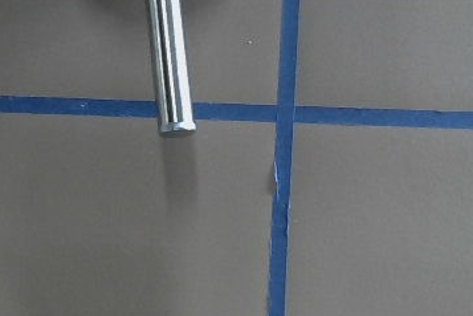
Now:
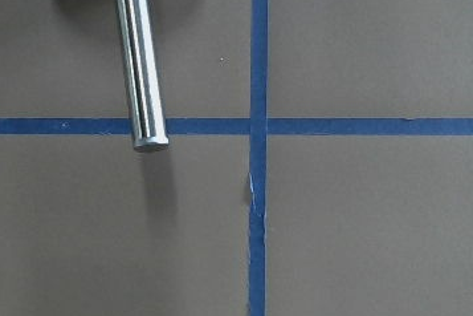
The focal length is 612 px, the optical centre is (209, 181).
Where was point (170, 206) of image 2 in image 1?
[191, 193]
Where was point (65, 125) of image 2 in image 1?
[84, 105]
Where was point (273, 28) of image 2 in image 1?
[305, 12]
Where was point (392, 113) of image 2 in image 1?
[425, 105]
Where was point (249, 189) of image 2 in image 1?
[274, 178]
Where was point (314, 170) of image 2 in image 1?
[342, 161]
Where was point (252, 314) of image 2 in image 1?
[272, 307]
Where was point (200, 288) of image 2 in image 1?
[220, 279]
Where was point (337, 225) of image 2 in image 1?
[363, 218]
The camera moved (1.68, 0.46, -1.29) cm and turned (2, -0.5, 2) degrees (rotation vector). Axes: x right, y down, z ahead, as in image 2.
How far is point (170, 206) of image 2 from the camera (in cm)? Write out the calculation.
Match in image 1: (191, 193)
Lens distortion: small
Corrected for the turn = (191, 193) rotated by (-2, 0.5, -2) degrees = (197, 215)
Shift in x = 197 - 170 = 27 px
Pixels from centre = 197 - 209 = -12 px
Depth = (focal length * move right - pixels from centre * move ahead) / shift = (612 * 1.68 - (-12) * (-1.29)) / 27 = (1028.16 - 15.48) / 27 = 1012.68 / 27 = 37.5 cm
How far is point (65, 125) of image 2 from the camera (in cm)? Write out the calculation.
Match in image 1: (84, 105)
Lens distortion: small
Corrected for the turn = (84, 105) rotated by (-2, 0.5, -2) degrees = (88, 131)
Shift in x = 88 - 65 = 23 px
Pixels from centre = 88 - 209 = -121 px
Depth = (focal length * move right - pixels from centre * move ahead) / shift = (612 * 1.68 - (-121) * (-1.29)) / 23 = (1028.16 - 156.09) / 23 = 872.07 / 23 = 37.9 cm
